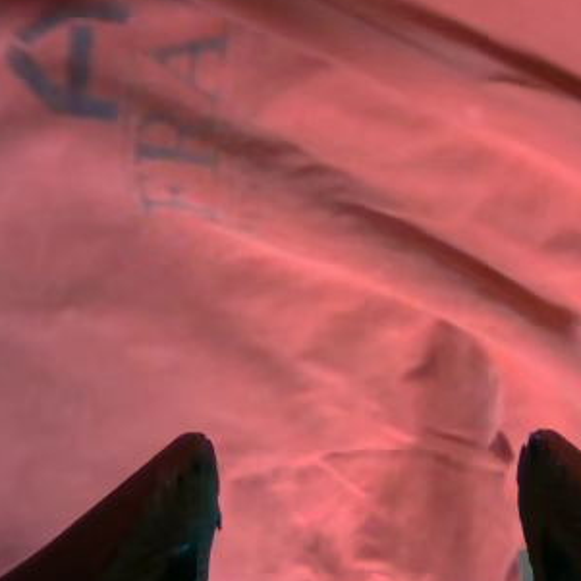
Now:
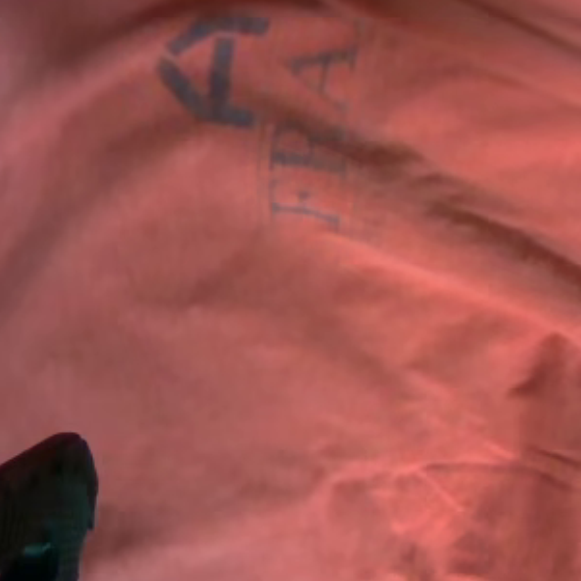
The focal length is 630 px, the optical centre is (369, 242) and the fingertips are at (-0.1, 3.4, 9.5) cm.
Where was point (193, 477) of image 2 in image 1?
[79, 487]
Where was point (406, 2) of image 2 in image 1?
out of view
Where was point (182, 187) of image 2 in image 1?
[44, 183]
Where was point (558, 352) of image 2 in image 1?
[449, 336]
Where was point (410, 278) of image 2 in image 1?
[297, 268]
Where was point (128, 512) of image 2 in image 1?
[8, 529]
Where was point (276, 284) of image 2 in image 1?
[155, 280]
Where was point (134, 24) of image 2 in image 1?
out of view
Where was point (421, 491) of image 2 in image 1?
[322, 480]
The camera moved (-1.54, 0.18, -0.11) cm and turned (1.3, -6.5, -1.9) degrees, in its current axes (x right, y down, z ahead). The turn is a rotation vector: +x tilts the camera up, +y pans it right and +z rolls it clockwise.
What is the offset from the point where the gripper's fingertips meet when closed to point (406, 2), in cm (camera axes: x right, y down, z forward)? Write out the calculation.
Same point in image 1: out of view, so can't triangulate
Estimated depth ~ 19.3 cm
Right of the camera = (x - centre x) * depth / focal length = (406 - 369) * 19.3 / 630 = 1.1 cm
Down from the camera = (y - centre y) * depth / focal length = (2 - 242) * 19.3 / 630 = -7.4 cm
Offset = (right, down, depth) - fingertips = (1.1, -7.4, 19.3) - (-0.1, 3.4, 9.5) = (1.2, -10.8, 9.8) cm
Between the fingers? no
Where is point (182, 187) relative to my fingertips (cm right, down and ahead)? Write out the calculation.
Same point in image 1: (44, 183)
Lens distortion: small
Corrected for the turn = (44, 183) rotated by (-1.3, 6.5, 1.9) degrees = (132, 191)
Shift in x = 132 - 182 = -50 px
Pixels from centre = 132 - 369 = -237 px
Depth = (focal length * move right - pixels from centre * move ahead) / shift = (630 * (-1.54) - (-237) * (-0.11)) / (-50) = (-970.2 - 26.07) / (-50) = -996.27 / (-50) = 19.9 cm
Right of the camera = (x - centre x) * depth / focal length = (182 - 369) * 19.9 / 630 = -5.9 cm
Down from the camera = (y - centre y) * depth / focal length = (187 - 242) * 19.9 / 630 = -1.7 cm
Offset = (right, down, depth) - fingertips = (-5.9, -1.7, 19.9) - (-0.1, 3.4, 9.5) = (-5.8, -5.1, 10.4) cm
Between the fingers? no
